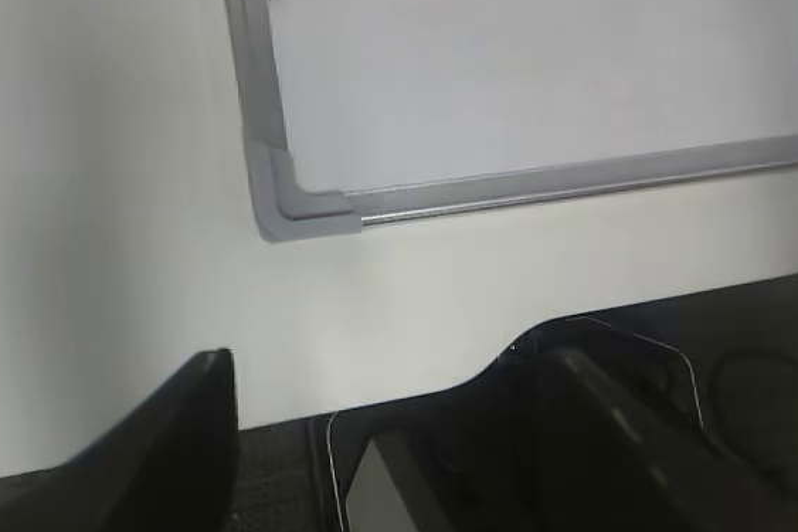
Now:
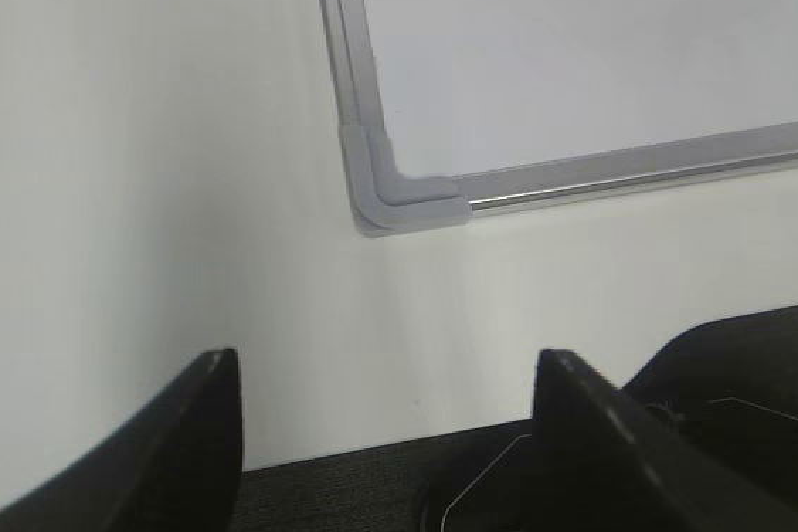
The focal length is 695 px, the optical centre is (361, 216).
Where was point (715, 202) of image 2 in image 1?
[566, 220]
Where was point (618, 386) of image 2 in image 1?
[476, 375]
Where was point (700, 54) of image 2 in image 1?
[567, 89]
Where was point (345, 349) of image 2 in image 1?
[246, 346]
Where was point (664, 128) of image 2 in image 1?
[530, 155]
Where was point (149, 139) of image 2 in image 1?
[56, 146]
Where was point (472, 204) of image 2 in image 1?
[364, 221]
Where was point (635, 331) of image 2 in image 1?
[493, 329]
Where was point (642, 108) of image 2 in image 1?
[514, 136]
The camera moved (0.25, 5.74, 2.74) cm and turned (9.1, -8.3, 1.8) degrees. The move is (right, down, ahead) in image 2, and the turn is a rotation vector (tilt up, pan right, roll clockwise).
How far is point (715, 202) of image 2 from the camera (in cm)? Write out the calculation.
In image 1: (566, 220)
Lens distortion: small
With the camera's turn undone = (566, 220) rotated by (-9.1, 8.3, -1.8) degrees = (687, 326)
Parallax in y = 326 − 202 = 124 px
Pixels from centre = 326 − 216 = 110 px
Depth = (focal length × move down − pixels from centre × move ahead) ÷ parallax = (695 × 5.74 − 110 × 2.74) ÷ 124 = (3989.3 − 301.4) ÷ 124 = 3687.9 ÷ 124 = 29.7 cm
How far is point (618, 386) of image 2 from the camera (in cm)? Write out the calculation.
In image 1: (476, 375)
Lens distortion: small
With the camera's turn undone = (476, 375) rotated by (-9.1, 8.3, -1.8) degrees = (599, 499)
Parallax in y = 499 − 386 = 113 px
Pixels from centre = 499 − 216 = 283 px
Depth = (focal length × move down − pixels from centre × move ahead) ÷ parallax = (695 × 5.74 − 283 × 2.74) ÷ 113 = (3989.3 − 775.42) ÷ 113 = 3213.88 ÷ 113 = 28.4 cm
